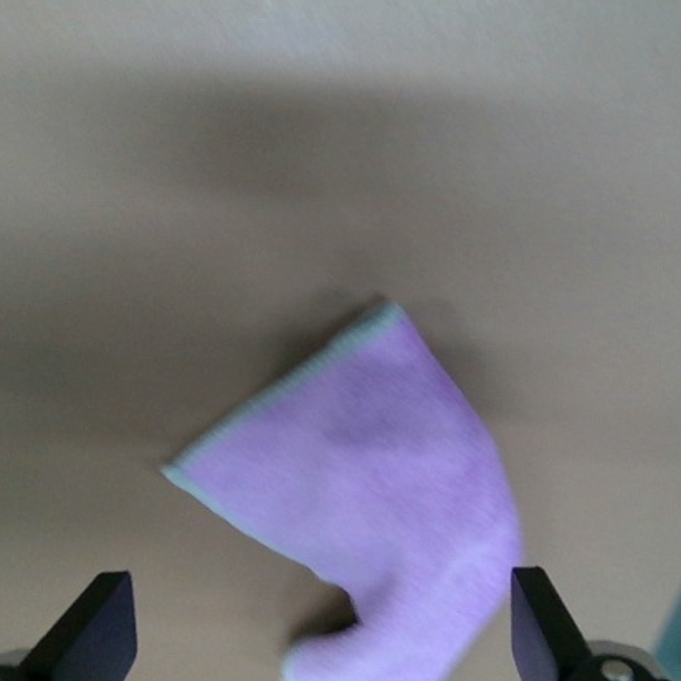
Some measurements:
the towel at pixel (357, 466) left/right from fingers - Right: 0.8 centimeters
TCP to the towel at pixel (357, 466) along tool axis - 11.0 centimeters
